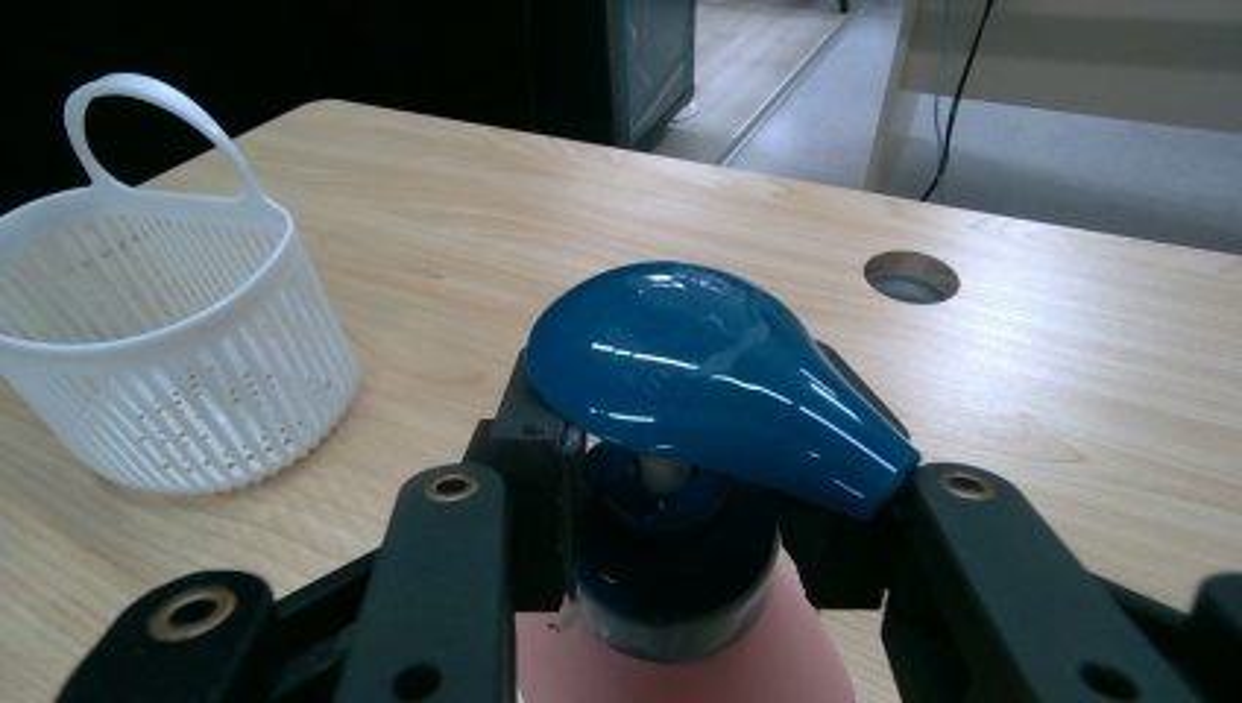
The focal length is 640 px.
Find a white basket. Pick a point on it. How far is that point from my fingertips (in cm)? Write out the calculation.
Where the fingertips would meet: at (669, 399), depth ≈ 11.2 cm
White basket: at (180, 364), depth ≈ 20.9 cm
Ahead = object depth - fingertip depth = 20.9 - 11.2 = 9.7 cm
Right of the fingertips ≈ -15.4 cm
Down from the fingertips ≈ -0.4 cm
Straight-line distance = √(ahead² + right² + down²) = √(9.7² + (-15.4)² + (-0.4)²) = 18.2 cm
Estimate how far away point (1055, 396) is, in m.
0.28
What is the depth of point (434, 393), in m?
0.30
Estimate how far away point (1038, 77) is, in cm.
117.8
